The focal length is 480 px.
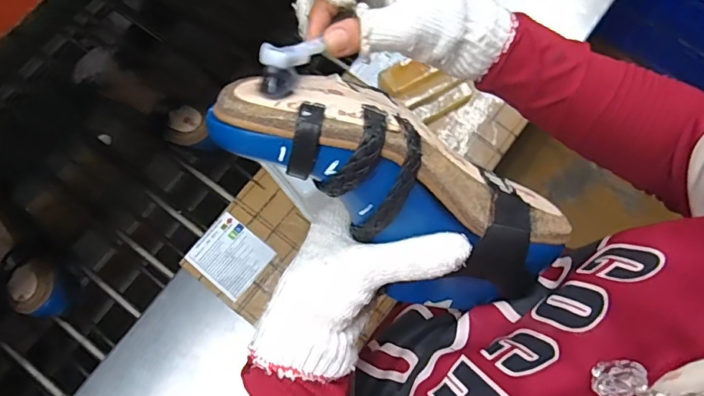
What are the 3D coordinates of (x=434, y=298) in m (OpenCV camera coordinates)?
(0.057, 0.069, 0.331)

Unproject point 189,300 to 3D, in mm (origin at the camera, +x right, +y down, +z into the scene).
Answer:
(-195, 123, 576)

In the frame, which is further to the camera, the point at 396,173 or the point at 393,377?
the point at 393,377

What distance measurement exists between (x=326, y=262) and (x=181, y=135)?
42.3 cm

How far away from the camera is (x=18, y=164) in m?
0.893

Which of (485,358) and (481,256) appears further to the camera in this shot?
(481,256)

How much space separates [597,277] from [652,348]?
0.064 m

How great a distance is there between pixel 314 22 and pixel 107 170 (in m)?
0.822

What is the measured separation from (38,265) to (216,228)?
221 mm

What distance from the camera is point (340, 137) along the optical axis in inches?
8.95

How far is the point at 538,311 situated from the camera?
27.7cm

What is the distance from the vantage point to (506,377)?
24.0 cm

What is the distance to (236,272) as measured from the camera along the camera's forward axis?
58.5 cm

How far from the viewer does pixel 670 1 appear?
4.328ft

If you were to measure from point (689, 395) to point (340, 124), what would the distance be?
173 mm

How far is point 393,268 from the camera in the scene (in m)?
0.270

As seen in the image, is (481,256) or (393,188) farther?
(481,256)

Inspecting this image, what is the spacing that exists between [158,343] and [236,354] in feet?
0.307

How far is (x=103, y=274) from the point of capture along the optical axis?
0.927 meters

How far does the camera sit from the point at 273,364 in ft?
0.900

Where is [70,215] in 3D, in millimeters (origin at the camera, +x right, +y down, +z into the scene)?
(-545, 33, 925)

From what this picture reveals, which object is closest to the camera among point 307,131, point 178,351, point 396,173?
point 307,131

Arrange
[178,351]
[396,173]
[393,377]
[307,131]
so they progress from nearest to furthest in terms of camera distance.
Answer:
[307,131], [396,173], [393,377], [178,351]
